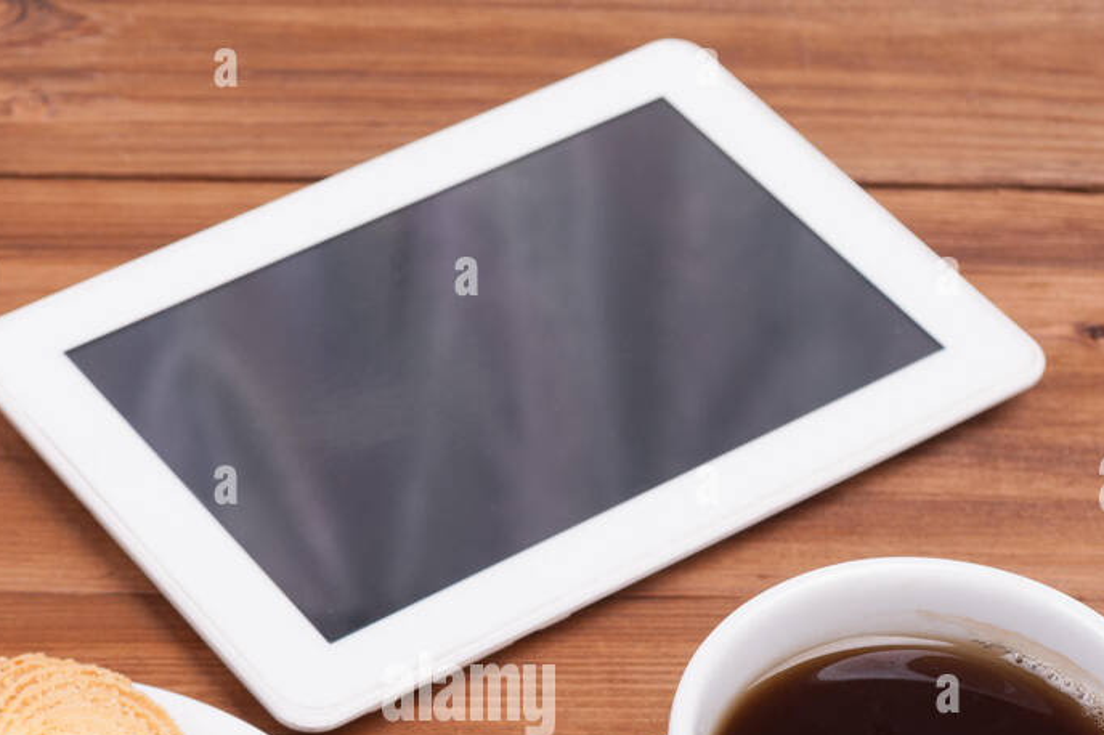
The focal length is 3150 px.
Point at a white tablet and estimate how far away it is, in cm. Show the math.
Location: (496, 376)
Endpoints: (71, 485), (947, 268)
Apparent size = √((947 - 71)² + (485 - 268)²) = 902 px
Real size ≈ 20.7 cm
Distance = focal length · real size / apparent size = 3150 · 20.7 / 902 = 72.3 cm
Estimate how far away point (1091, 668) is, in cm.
57.3
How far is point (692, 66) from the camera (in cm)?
79.5
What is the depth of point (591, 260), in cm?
75.1
